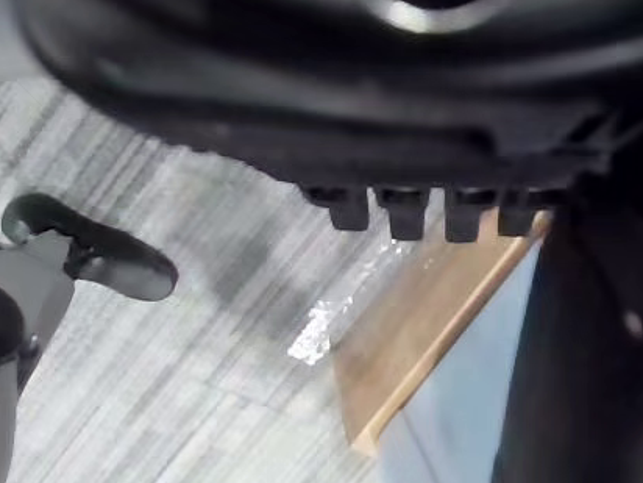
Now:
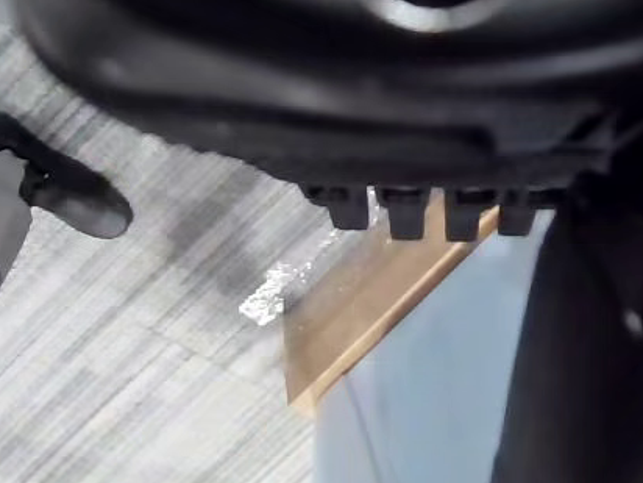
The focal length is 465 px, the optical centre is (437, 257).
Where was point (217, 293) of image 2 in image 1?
[266, 338]
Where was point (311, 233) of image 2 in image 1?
[348, 269]
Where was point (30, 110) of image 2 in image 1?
[69, 188]
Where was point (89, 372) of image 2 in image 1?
[153, 432]
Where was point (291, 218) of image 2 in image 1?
[327, 256]
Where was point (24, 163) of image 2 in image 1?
[68, 240]
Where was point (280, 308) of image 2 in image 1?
[327, 346]
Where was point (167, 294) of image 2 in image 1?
[219, 345]
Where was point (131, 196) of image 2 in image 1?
[174, 256]
